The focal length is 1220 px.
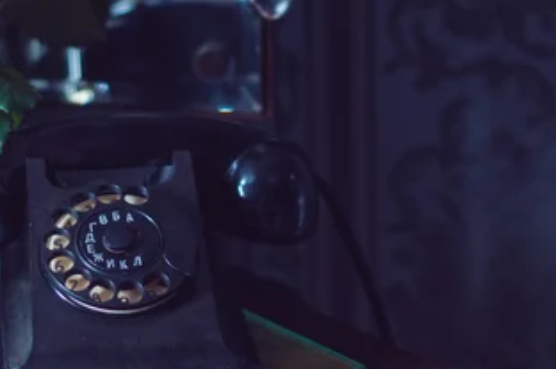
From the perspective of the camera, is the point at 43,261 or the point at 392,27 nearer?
the point at 43,261

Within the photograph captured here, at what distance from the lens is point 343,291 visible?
129 centimetres

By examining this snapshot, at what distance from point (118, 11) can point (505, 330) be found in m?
0.52

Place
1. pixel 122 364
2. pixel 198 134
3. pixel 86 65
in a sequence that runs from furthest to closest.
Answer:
1. pixel 86 65
2. pixel 198 134
3. pixel 122 364

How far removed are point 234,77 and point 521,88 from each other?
30cm

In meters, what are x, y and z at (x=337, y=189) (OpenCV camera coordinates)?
(0.06, 0.01, 1.25)

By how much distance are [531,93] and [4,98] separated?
63cm

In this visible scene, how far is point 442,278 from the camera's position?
128cm

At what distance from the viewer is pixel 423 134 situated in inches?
49.1

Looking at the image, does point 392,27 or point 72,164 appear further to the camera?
point 392,27

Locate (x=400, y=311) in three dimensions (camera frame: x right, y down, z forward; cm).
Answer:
(13, 13, 129)

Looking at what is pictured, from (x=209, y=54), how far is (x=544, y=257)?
1.36ft

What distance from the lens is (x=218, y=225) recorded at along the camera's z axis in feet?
2.78

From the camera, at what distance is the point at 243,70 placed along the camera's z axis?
112 cm

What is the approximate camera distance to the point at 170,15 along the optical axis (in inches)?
45.0

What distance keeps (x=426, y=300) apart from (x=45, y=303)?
24.6 inches

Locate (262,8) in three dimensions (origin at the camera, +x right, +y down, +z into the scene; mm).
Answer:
(-13, -158, 1089)

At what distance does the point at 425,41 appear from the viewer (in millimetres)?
1223

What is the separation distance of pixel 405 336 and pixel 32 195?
23.8 inches

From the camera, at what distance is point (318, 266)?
1.27m

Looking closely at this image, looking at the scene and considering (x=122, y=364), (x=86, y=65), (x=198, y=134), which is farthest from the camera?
(x=86, y=65)

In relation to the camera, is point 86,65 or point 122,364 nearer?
point 122,364

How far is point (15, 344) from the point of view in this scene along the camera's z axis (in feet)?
2.38
